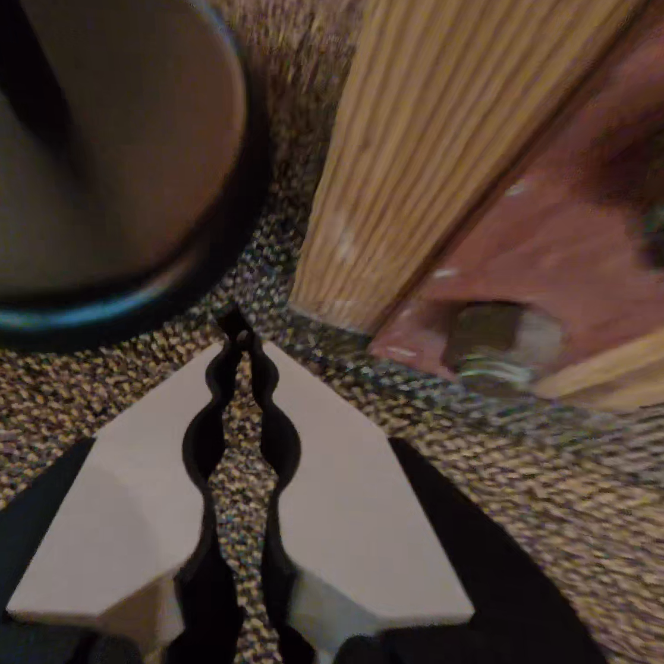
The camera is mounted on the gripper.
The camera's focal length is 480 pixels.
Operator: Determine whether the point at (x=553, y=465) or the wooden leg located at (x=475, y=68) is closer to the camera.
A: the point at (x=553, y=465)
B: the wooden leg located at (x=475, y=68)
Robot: B
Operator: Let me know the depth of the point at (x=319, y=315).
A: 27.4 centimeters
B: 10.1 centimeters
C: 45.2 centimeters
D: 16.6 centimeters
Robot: A
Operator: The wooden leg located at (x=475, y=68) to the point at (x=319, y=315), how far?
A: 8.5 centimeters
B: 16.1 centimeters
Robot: B
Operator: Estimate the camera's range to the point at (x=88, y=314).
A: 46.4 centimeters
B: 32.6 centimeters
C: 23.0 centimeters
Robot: C
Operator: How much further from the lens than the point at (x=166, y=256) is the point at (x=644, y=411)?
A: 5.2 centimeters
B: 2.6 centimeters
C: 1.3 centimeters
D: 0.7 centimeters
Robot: A
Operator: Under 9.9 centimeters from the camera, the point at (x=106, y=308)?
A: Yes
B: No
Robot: B
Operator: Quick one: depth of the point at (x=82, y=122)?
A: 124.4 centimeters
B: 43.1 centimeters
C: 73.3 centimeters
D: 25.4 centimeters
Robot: D
